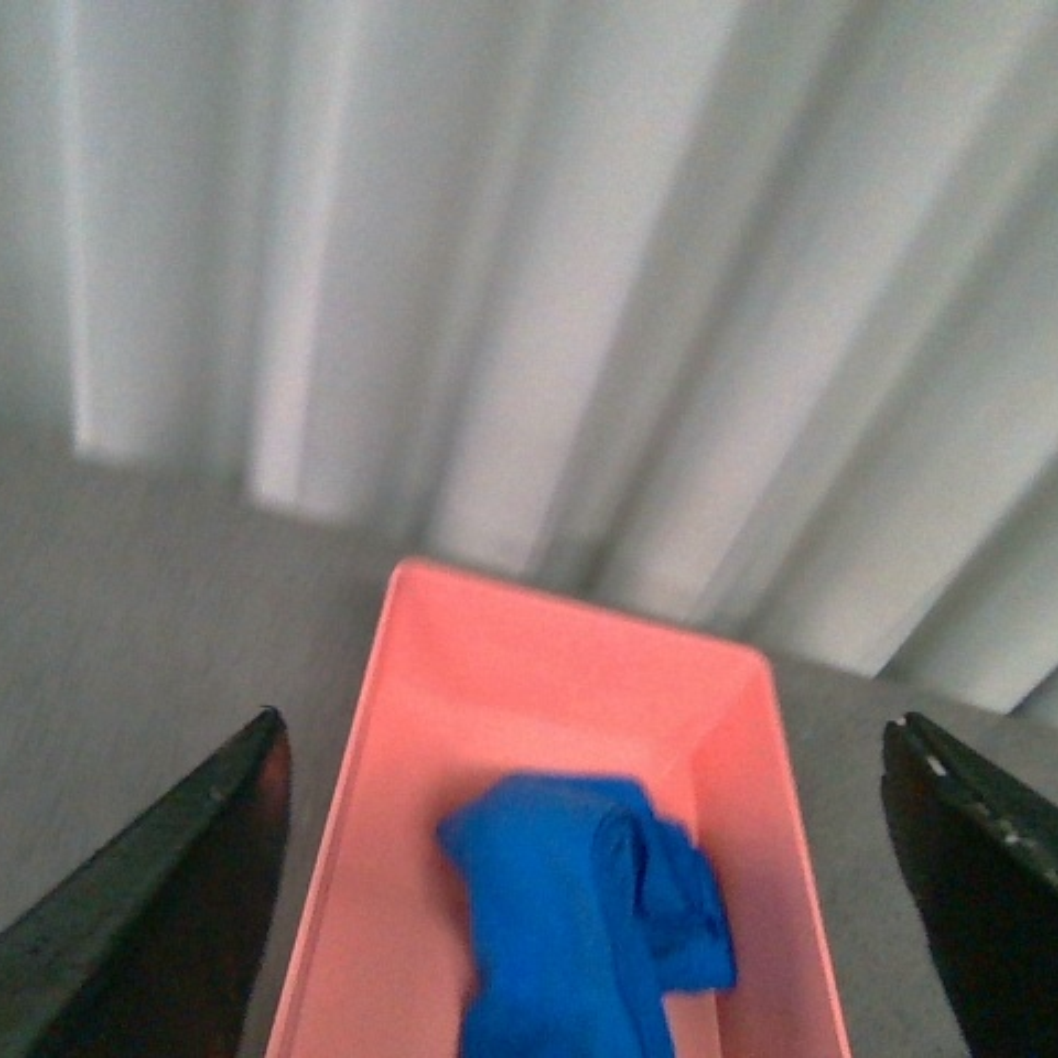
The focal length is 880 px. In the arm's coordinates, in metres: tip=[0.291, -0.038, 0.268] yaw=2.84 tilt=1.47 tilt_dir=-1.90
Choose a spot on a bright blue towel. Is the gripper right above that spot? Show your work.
Bright blue towel: at (578, 913)
Going straight down, the gripper lands: below the image
Offset right in the image ≈ 0.111 m
Offset up in the image ≈ 0.164 m
Image right, in the arm's axes = (cos(yaw), sin(yaw)) = (cos(2.84), sin(2.84)) = (-0.955, 0.297)
Image up, in the arm's axes = (-sin(yaw), cos(yaw)) = (-0.297, -0.955)
Move = offset right × image right + offset up × image up = 0.111 × (-0.955, 0.297) + 0.164 × (-0.297, -0.955) = (-0.155, -0.124) m
New position = tip + move = (0.291, -0.038) + (-0.155, -0.124) = (0.136, -0.162) m
Length of the move = √((-0.155)² + (-0.124)²) = 0.198 m
Lined up (within 0.02 m)? 0.198 ≥ 0.02, so no
